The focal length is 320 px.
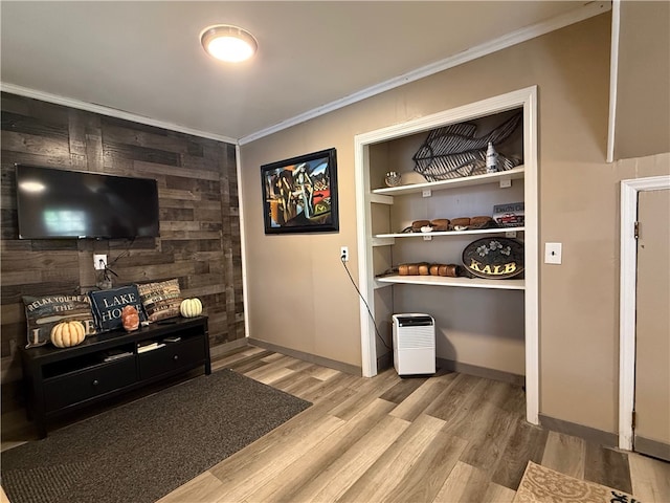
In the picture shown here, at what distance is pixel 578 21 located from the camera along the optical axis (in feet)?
6.12

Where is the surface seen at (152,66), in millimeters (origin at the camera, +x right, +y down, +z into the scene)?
(-1289, -1304, 2246)

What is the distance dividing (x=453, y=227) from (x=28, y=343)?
3.40m

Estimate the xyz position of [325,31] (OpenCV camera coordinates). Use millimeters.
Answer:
(-61, -1344, 1950)

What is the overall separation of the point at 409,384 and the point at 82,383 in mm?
2561

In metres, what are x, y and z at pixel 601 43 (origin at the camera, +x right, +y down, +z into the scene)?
(1.51, -1.18, 1.81)

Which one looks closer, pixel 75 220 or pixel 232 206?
pixel 75 220

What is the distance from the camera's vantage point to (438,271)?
2805mm

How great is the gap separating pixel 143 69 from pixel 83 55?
1.12 feet

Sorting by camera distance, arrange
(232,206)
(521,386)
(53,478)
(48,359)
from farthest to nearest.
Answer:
(232,206), (521,386), (48,359), (53,478)

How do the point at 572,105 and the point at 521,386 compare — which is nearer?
the point at 572,105

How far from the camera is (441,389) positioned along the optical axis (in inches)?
105

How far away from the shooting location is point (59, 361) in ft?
7.55

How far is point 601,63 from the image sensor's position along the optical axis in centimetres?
181

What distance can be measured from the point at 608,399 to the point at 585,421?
20cm

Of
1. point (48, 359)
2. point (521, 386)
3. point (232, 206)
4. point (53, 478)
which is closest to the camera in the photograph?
point (53, 478)

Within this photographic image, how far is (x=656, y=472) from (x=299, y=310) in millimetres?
2822

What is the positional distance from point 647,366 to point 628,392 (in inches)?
7.2

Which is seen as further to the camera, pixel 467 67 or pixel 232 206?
pixel 232 206

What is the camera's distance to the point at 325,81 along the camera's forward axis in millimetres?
2564

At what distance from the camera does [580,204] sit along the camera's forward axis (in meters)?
1.91

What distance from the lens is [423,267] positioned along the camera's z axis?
2912 mm

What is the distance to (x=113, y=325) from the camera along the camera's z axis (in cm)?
271
